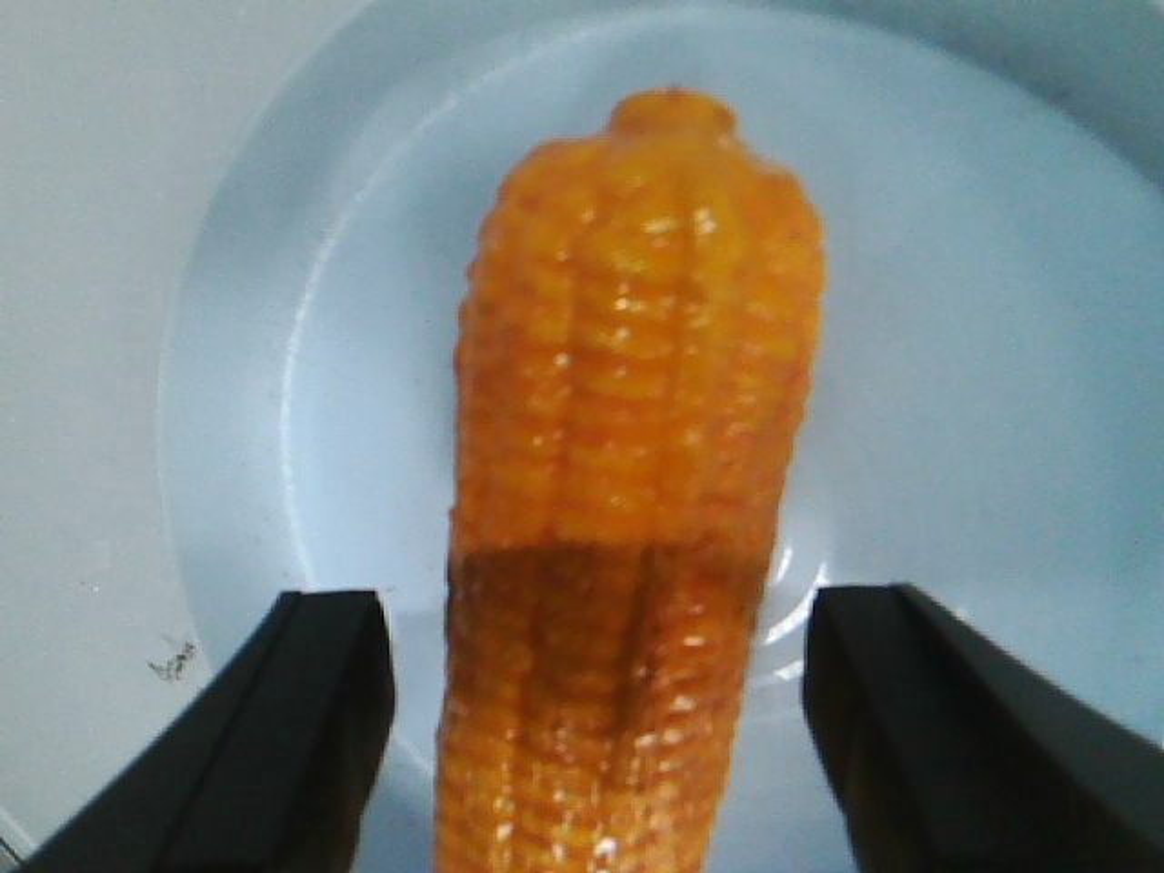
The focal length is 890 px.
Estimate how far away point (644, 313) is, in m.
0.099
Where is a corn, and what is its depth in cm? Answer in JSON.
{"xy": [641, 310], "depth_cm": 9.9}
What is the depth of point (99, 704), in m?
0.205
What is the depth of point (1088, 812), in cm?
7.0
